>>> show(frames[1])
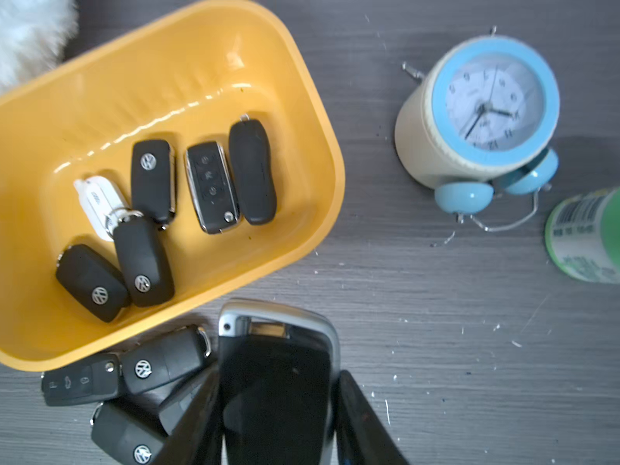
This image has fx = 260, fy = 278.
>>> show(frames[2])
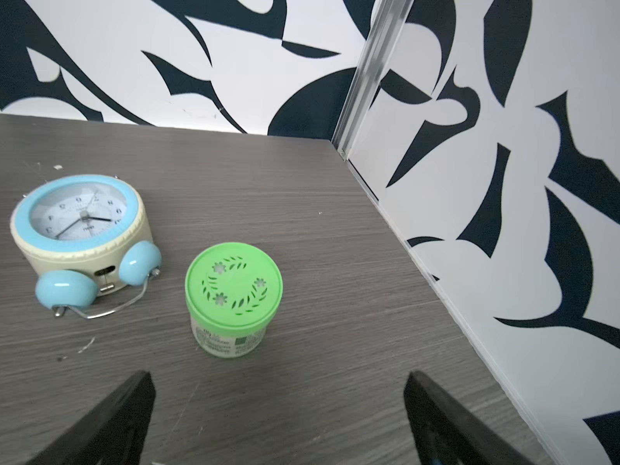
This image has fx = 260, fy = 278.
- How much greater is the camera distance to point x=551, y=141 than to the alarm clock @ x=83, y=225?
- 3.8 inches
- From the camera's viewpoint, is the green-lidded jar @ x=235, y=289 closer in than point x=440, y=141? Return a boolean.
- true
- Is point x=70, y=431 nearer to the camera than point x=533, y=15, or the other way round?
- point x=70, y=431
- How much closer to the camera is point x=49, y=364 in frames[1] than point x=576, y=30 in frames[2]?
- 4.1 inches
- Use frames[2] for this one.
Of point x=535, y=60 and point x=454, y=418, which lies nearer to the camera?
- point x=454, y=418
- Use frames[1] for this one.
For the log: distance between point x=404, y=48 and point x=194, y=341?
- 11.0 inches
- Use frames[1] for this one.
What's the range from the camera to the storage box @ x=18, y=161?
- 6.7 inches
